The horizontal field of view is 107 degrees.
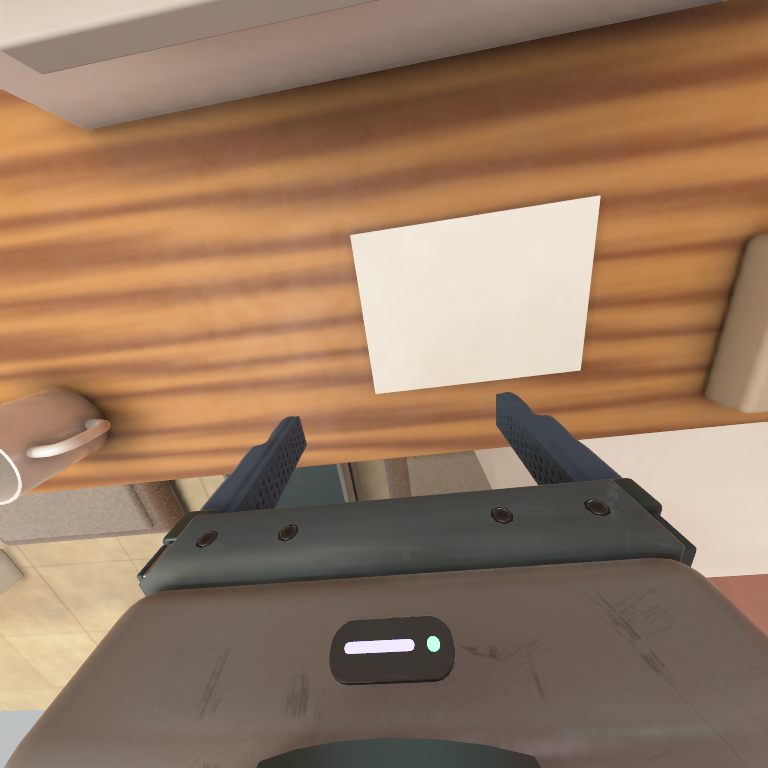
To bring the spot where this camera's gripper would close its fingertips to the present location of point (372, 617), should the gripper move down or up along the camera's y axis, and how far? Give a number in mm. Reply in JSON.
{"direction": "down", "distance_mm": 19}

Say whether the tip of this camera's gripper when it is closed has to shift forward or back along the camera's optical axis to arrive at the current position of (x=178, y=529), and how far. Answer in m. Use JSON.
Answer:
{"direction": "back", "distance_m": 0.076}

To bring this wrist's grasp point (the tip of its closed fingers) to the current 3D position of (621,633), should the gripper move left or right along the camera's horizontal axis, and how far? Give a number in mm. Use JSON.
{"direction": "right", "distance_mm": 27}

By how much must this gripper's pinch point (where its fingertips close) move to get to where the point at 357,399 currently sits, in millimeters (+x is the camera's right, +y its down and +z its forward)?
(-38, -3, 159)

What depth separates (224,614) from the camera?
0.169 feet

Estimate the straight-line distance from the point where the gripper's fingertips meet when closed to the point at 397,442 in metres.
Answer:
0.18

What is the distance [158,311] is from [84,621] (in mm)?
2723

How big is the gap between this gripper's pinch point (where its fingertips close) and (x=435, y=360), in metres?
0.15

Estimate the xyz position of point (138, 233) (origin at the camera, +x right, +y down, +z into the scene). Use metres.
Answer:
(-0.232, -0.142, 0.266)

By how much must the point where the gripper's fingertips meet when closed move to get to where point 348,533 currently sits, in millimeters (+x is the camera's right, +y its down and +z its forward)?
(-16, 14, -97)

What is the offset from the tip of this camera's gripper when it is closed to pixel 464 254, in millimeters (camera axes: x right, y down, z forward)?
(67, -141, 99)

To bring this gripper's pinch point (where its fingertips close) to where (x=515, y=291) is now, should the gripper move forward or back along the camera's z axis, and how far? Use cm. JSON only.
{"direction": "forward", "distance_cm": 10.9}

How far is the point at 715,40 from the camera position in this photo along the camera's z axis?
0.21 meters

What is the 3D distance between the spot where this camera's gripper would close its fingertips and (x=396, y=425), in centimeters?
17.2

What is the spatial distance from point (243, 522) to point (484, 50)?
1.122 feet

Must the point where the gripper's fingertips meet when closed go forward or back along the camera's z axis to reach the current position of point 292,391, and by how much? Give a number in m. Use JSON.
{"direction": "forward", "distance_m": 0.158}

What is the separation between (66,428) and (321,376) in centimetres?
27.3

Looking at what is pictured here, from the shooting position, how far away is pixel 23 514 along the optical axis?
1.29m

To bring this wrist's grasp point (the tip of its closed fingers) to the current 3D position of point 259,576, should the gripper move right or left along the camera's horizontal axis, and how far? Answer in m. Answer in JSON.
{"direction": "left", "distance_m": 0.033}

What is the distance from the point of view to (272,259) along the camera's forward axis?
0.890 ft
